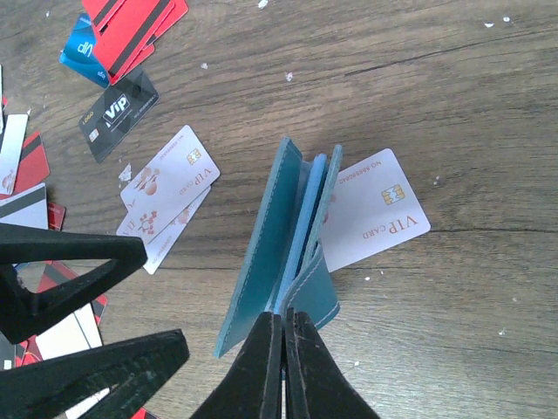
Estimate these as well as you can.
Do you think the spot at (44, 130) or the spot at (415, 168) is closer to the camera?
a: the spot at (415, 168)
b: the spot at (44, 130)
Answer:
a
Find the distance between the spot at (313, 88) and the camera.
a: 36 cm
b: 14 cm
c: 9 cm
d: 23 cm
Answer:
d
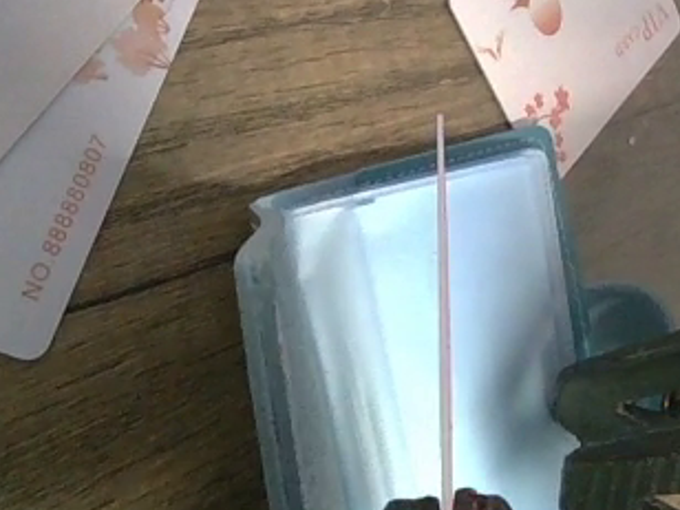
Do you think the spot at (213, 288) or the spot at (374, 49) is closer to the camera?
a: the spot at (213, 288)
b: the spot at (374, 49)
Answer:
a
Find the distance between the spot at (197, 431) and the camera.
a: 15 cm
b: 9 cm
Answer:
a
